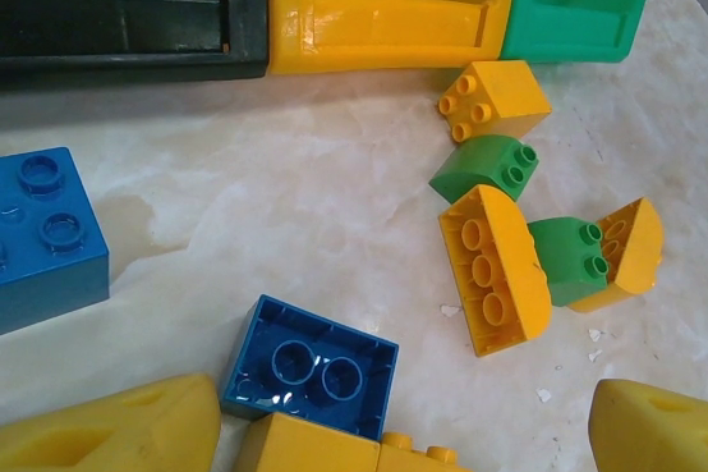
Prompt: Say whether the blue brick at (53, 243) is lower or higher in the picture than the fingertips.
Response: higher

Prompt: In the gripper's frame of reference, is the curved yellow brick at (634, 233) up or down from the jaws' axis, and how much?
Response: 0.038 metres down

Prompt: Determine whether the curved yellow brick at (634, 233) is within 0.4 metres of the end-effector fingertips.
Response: yes

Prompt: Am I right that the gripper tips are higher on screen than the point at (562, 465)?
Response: yes

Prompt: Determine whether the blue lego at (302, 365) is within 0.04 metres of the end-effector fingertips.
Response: no

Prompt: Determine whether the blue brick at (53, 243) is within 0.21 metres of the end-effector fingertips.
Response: yes

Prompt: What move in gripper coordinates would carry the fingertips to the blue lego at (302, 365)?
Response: 0.031 metres left, 0.035 metres down, 0.048 metres forward

